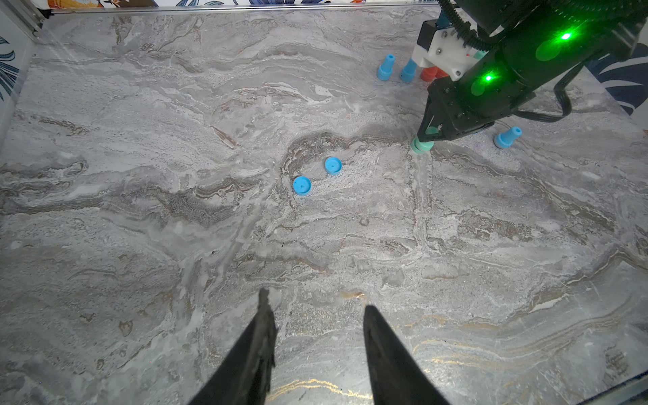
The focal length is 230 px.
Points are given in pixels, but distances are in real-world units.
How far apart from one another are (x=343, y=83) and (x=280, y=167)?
0.203 metres

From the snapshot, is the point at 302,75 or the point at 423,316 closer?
the point at 423,316

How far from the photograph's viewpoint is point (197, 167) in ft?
1.074

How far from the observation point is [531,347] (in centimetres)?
28.2

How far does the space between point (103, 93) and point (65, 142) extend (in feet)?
0.298

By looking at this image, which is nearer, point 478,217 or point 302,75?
point 478,217

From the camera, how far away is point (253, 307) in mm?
266

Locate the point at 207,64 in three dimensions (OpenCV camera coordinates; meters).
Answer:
(-0.200, -0.211, 0.407)

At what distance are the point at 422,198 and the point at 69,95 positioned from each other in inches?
22.19

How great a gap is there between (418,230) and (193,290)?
30.2cm

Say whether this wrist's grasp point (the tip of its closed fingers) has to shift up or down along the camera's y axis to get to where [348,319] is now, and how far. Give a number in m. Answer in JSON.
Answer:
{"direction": "down", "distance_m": 0.094}

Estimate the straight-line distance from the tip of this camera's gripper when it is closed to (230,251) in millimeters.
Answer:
223

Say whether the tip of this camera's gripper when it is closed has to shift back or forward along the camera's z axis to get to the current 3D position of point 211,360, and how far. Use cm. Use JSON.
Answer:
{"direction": "forward", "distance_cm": 14.8}

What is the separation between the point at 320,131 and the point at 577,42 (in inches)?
11.15

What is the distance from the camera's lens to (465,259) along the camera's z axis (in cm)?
31.7

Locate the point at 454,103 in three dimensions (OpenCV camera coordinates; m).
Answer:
(0.161, -0.097, 0.271)

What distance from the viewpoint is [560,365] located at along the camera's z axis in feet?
0.913

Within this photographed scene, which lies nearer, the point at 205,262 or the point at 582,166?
the point at 205,262

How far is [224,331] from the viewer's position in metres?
0.254

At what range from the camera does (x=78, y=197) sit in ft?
0.962

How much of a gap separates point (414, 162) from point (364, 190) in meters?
0.103

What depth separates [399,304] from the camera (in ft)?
0.936

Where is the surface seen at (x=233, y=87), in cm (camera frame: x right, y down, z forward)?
(-14.7, -16.7, 39.3)

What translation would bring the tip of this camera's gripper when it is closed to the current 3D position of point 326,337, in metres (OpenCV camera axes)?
(0.009, 0.109, 0.167)

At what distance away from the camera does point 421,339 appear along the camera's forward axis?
0.273 meters

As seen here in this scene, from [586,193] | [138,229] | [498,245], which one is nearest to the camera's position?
[138,229]

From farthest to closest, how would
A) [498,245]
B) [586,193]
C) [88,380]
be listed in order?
[586,193] → [498,245] → [88,380]
